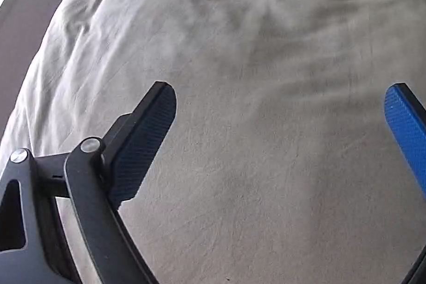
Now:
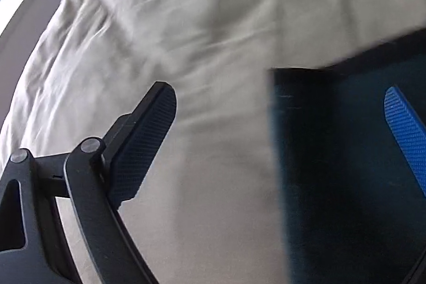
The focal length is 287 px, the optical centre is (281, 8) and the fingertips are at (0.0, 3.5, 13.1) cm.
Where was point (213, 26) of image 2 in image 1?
out of view
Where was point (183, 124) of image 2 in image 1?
[315, 99]
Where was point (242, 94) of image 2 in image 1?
[395, 68]
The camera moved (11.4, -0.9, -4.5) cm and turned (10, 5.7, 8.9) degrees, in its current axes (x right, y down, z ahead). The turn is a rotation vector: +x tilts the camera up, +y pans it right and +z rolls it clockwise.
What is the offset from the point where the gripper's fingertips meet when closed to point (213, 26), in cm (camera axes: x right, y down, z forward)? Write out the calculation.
Same point in image 1: out of view, so can't triangulate
Estimated depth: about 33.7 cm
Right of the camera = (x - centre x) * depth / focal length = (213 - 281) * 33.7 / 287 = -8.0 cm
Down from the camera = (y - centre y) * depth / focal length = (26 - 8) * 33.7 / 287 = 2.1 cm
From the fingertips = (right, down, depth) - fingertips = (-8.0, 2.1, 33.7) - (0.0, 3.5, 13.1) = (-8.0, -1.4, 20.6) cm
Is that point where the fingertips would close? no
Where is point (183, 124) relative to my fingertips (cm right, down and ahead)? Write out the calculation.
Same point in image 1: (315, 99)
Lens distortion: too large to triangulate
Estimated depth: about 24.9 cm
Right of the camera: about -9.4 cm
Down from the camera: about 11.2 cm
From the fingertips = (right, down, depth) - fingertips = (-9.4, 11.2, 24.9) - (0.0, 3.5, 13.1) = (-9.4, 7.7, 11.8) cm
Is that point where the fingertips would close? no
